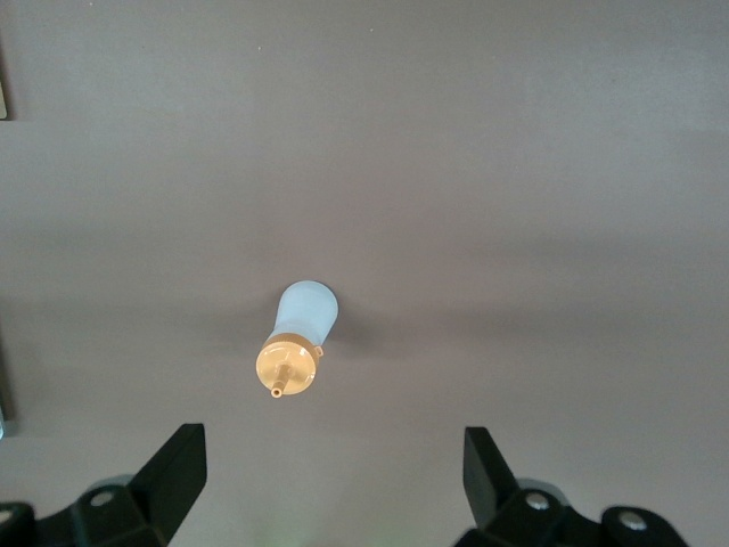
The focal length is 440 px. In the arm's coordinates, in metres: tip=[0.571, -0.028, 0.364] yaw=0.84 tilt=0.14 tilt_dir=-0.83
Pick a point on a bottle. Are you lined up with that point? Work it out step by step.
Bottle: pixel (299, 342)
Where the gripper would land: (358, 248)
Offset right in the picture: about -0.051 m
Offset up in the picture: about -0.056 m
Picture right, in the arm's axes = (cos(yaw), sin(yaw)) = (cos(0.84), sin(0.84)) = (0.667, 0.745)
Picture up, in the arm's axes = (-sin(yaw), cos(yaw)) = (-0.745, 0.667)
Move = offset right * picture right + offset up * picture up = -0.051 * (0.667, 0.745) + (-0.056) * (-0.745, 0.667) = (0.008, -0.075) m
Goal = tip + move = (0.571, -0.028) + (0.008, -0.075) = (0.579, -0.103) m
Distance to move = sqrt(0.008^2 + (-0.075)^2) = 0.075 m
Lined up (within 0.02 m)? 0.075 >= 0.02, so no
